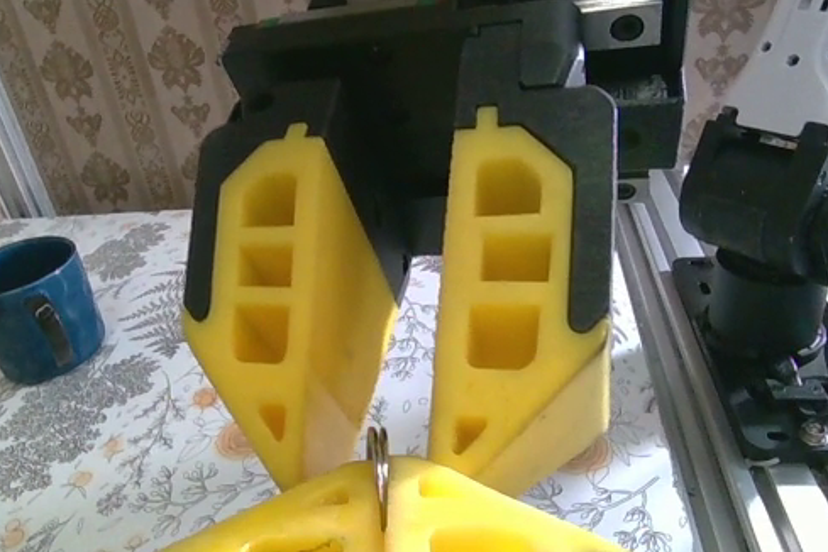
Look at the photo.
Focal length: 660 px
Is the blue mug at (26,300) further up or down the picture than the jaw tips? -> The blue mug at (26,300) is further up in the picture.
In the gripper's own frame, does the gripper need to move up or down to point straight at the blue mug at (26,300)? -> Shift down.
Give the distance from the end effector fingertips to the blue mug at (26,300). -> Around 0.443 m, I'd say.
